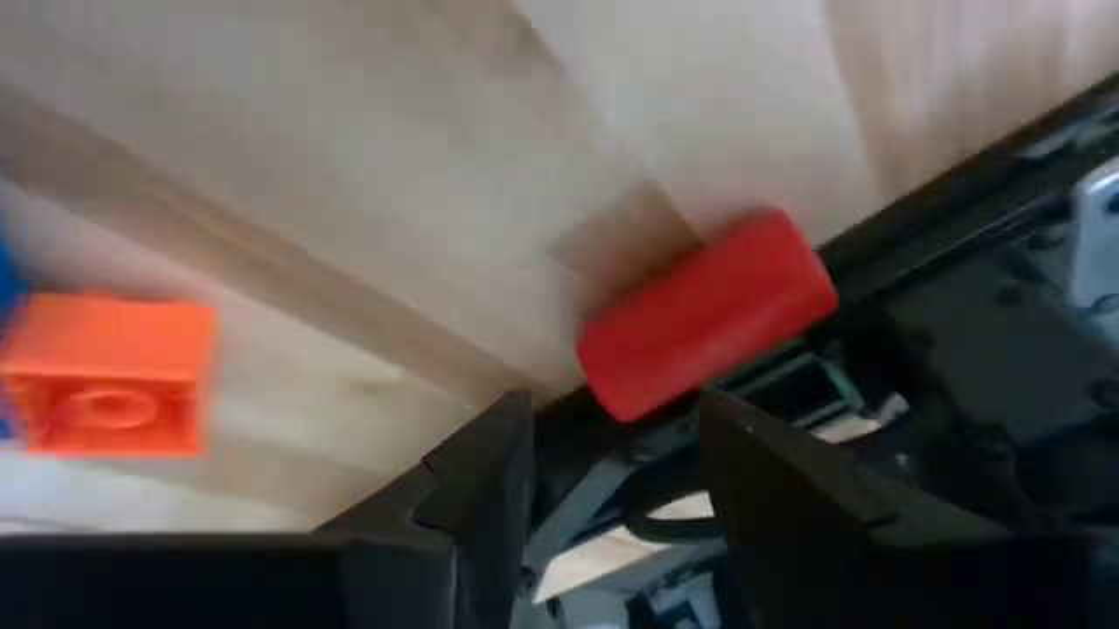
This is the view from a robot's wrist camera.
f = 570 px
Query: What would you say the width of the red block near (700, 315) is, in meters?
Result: 0.034
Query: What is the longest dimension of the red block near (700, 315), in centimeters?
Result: 6.3
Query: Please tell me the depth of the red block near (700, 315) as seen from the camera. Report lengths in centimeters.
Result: 13.8
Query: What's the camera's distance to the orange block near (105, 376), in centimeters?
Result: 10.8
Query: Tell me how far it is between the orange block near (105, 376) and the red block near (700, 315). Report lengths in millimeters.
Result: 125
